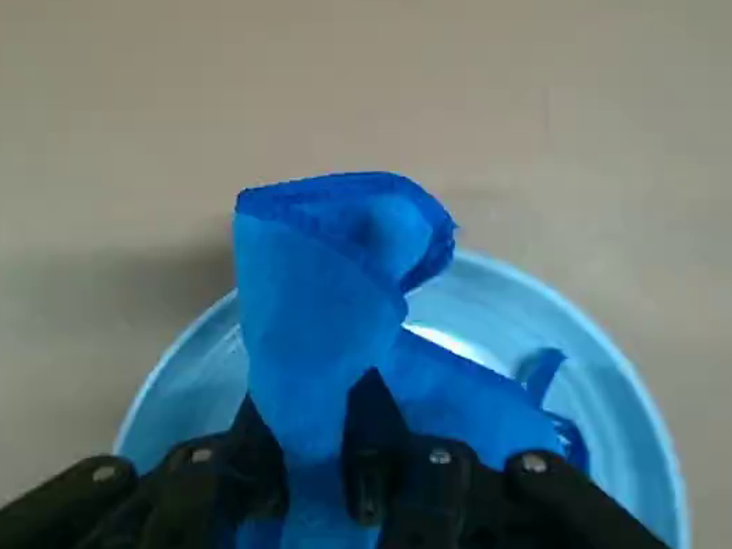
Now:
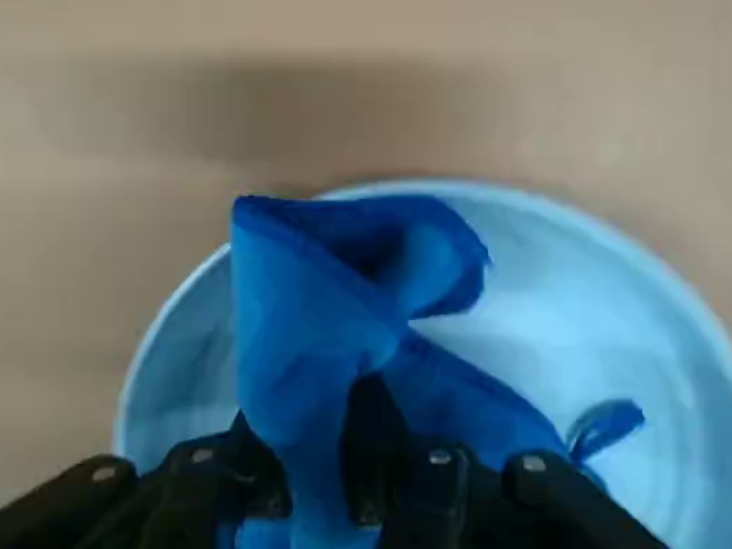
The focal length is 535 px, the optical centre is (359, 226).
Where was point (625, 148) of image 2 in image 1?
[502, 208]
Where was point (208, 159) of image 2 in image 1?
[174, 260]
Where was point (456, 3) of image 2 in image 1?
[360, 120]
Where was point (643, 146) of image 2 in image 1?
[515, 206]
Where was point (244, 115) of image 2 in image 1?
[203, 220]
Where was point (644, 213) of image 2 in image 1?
[528, 256]
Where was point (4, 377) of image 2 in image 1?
out of view
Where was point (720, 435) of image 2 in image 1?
[626, 423]
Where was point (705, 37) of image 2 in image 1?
[538, 125]
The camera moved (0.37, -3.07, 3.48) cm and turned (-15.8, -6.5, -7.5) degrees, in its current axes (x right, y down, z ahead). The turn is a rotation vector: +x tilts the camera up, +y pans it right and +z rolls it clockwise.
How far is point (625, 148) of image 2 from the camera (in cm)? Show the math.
Match in image 1: (502, 208)
Lens distortion: small
Without the rotation = (502, 208) rotated by (15.8, 6.5, 7.5) degrees = (589, 77)
Shift in y = 77 − 148 = -71 px
Pixels from centre = 77 − 226 = -149 px
Depth = (focal length × move down − pixels from centre × move ahead) ÷ shift = (535 × (-3.07) − (-149) × 3.48) ÷ (-71) = (-1642.45 − (-518.52)) ÷ (-71) = -1123.93 ÷ (-71) = 15.8 cm
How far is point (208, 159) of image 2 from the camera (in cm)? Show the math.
Match in image 1: (174, 260)
Lens distortion: small
Without the rotation = (174, 260) rotated by (15.8, 6.5, 7.5) degrees = (243, 92)
Shift in y = 92 − 159 = -67 px
Pixels from centre = 92 − 226 = -134 px
Depth = (focal length × move down − pixels from centre × move ahead) ÷ shift = (535 × (-3.07) − (-134) × 3.48) ÷ (-67) = (-1642.45 − (-466.32)) ÷ (-67) = -1176.13 ÷ (-67) = 17.6 cm
